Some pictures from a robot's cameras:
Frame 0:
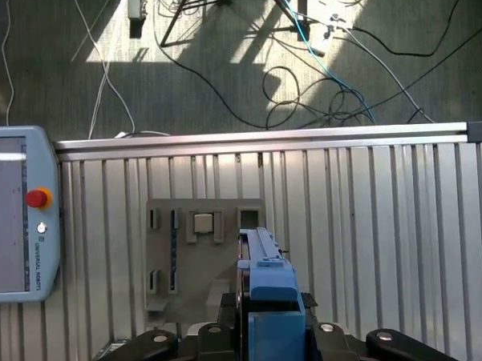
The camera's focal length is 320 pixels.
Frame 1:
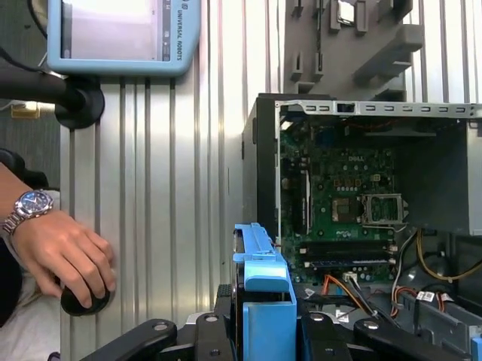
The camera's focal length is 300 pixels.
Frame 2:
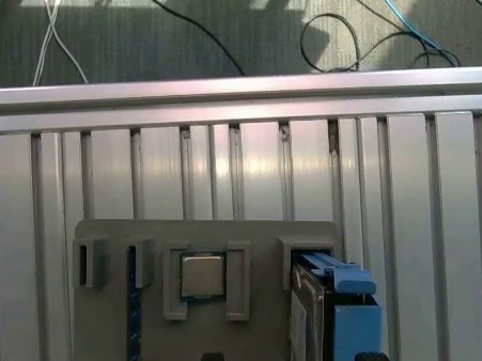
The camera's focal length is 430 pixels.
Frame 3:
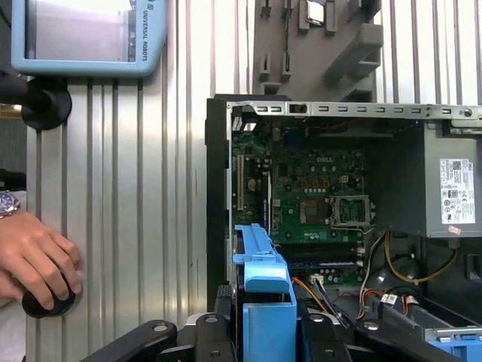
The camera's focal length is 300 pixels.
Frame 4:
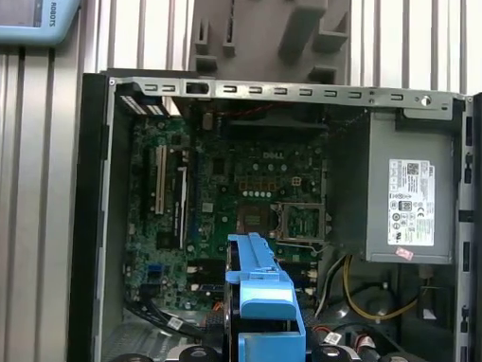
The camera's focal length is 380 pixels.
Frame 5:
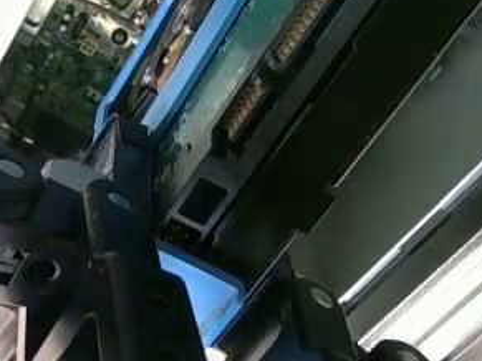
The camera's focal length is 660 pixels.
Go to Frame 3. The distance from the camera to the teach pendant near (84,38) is 45.4 centimeters.
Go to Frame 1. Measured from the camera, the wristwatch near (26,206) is 42.9 centimeters away.
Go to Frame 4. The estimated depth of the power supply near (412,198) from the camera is 34.3 centimeters.
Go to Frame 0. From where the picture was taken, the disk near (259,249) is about 17.7 centimeters away.
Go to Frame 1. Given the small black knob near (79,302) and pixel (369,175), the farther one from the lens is pixel (369,175).
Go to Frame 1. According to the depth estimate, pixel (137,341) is 9.7 centimeters from the camera.
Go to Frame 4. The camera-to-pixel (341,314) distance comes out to 48.3 centimeters.
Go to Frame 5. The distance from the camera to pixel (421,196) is 39.3 centimeters.
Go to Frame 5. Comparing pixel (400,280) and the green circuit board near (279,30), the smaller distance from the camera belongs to the green circuit board near (279,30).
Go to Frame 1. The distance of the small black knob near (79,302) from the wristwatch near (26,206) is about 15.7 centimeters.
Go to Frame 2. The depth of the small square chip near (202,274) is 31.8 centimeters.
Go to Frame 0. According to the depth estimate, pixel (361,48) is 144.1 centimeters from the camera.
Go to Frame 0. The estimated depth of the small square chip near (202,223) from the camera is 54.8 centimeters.
